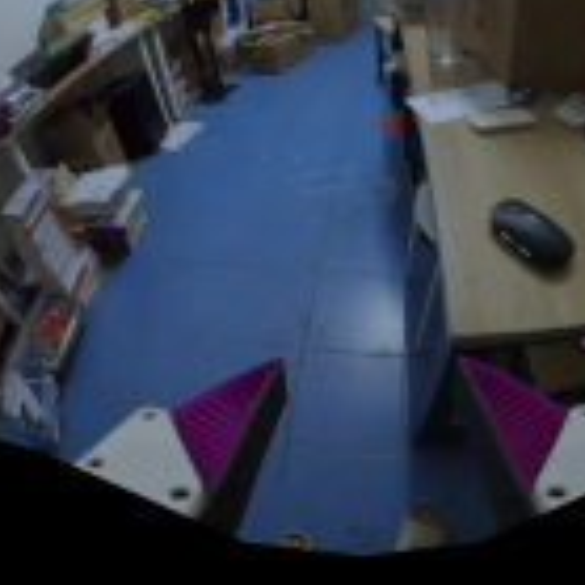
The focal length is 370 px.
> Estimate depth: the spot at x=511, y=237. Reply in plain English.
That's 31.6 centimeters.
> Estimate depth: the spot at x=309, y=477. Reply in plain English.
That's 88.5 centimeters.
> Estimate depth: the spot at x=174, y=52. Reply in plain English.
That's 235.4 centimeters.
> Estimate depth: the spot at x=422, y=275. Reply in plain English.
That's 112.1 centimeters.
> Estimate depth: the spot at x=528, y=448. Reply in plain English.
That's 8.1 centimeters.
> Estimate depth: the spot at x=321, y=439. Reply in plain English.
That's 94.2 centimeters.
